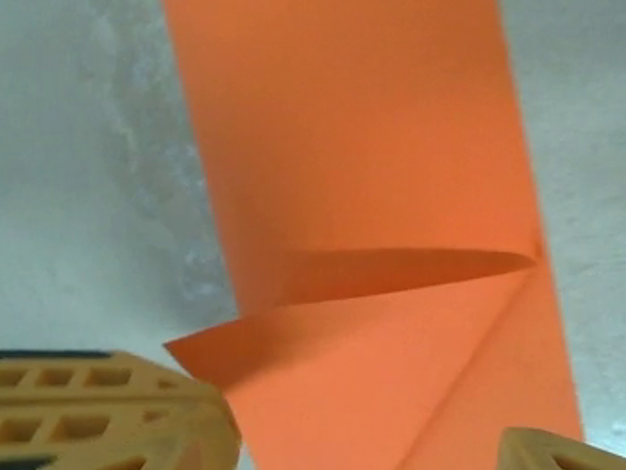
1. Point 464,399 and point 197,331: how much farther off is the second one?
approximately 6.9 centimeters
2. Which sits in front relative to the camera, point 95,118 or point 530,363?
point 530,363
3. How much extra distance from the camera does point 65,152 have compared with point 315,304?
approximately 7.6 centimeters
